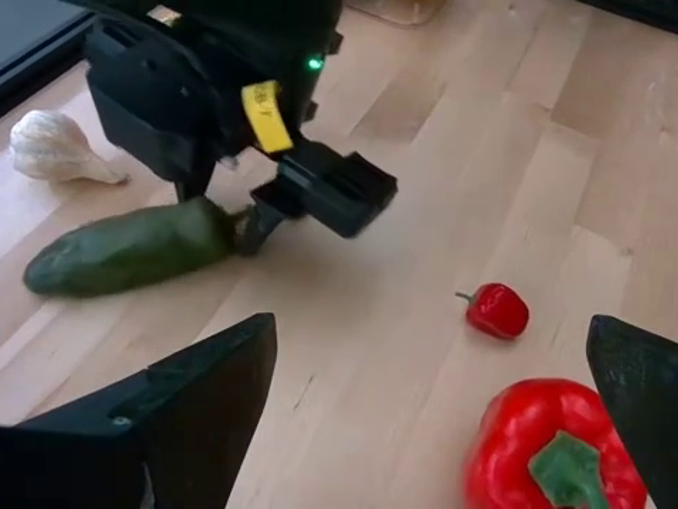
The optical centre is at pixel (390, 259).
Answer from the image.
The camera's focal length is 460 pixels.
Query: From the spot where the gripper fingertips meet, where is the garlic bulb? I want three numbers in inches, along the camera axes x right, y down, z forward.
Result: -9.1, -3.4, 7.4
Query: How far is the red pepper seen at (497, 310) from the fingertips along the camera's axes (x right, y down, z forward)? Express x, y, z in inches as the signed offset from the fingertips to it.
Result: 2.1, 0.5, 6.6
